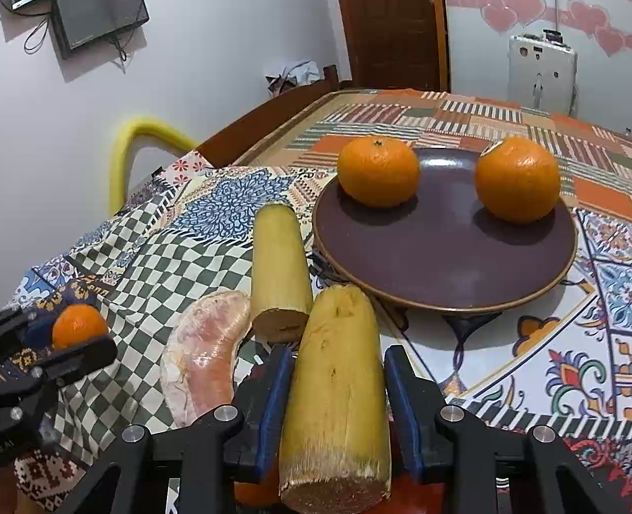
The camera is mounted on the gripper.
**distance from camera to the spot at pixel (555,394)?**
About 11.6 cm.

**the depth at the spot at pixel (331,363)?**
About 10.4 cm.

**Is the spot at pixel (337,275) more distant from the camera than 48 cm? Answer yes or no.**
No.

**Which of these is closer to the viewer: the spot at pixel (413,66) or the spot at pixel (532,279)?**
The spot at pixel (532,279).

